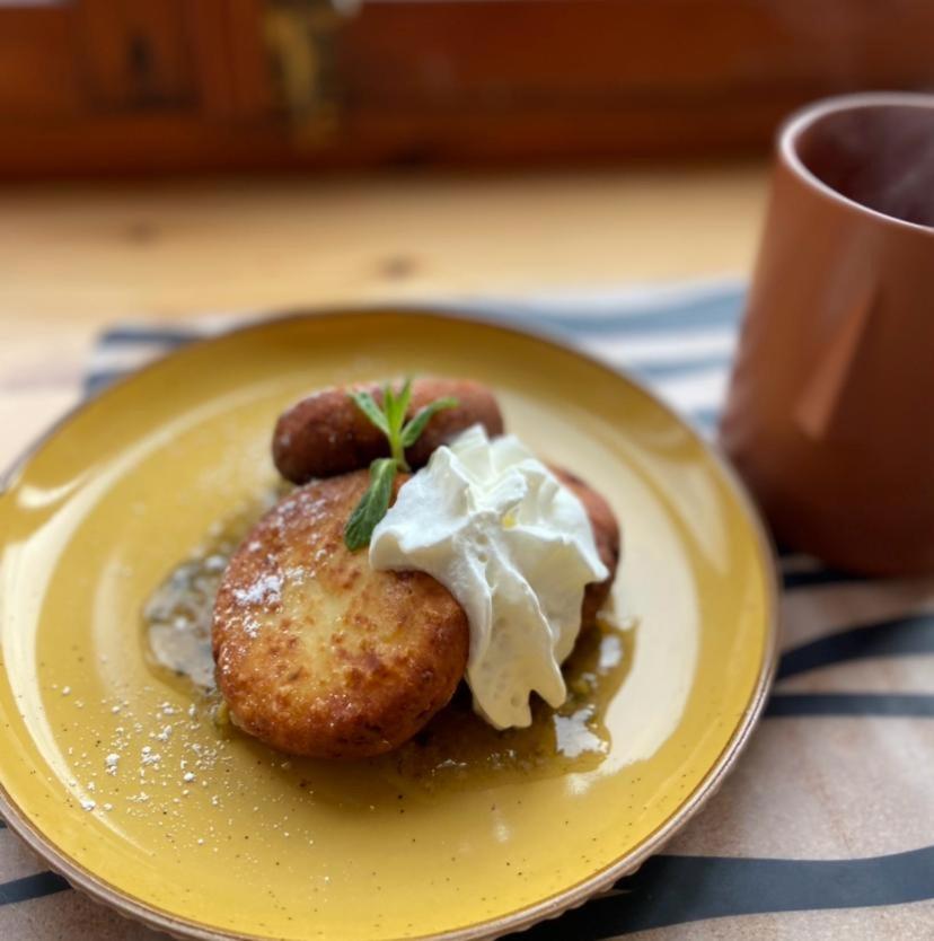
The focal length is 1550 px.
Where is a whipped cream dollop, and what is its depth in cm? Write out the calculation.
Position in the image: (499, 563)
Endpoints: (456, 439), (553, 705)
Apparent size = √((553 - 456)² + (705 - 439)²) = 283 px
Actual size ≈ 7.4 cm
Distance from the camera = focal length · actual size / apparent size = 1550 · 7.4 / 283 = 40.5 cm
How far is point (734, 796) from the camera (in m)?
0.422
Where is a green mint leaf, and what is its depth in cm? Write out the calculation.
Position in the image: (371, 504)
Endpoints: (351, 551), (390, 457)
Apparent size = √((390 - 351)² + (551 - 457)²) = 102 px
Actual size ≈ 2.7 cm
Distance from the camera = focal length · actual size / apparent size = 1550 · 2.7 / 102 = 41.0 cm
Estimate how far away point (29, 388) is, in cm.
55.5
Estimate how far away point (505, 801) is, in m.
0.388
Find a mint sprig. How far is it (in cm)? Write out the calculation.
Position in the image: (396, 451)
Endpoints: (353, 551), (410, 379)
Apparent size = √((410 - 353)² + (551 - 379)²) = 181 px
Actual size ≈ 4.9 cm
Distance from the camera = focal length · actual size / apparent size = 1550 · 4.9 / 181 = 42.0 cm
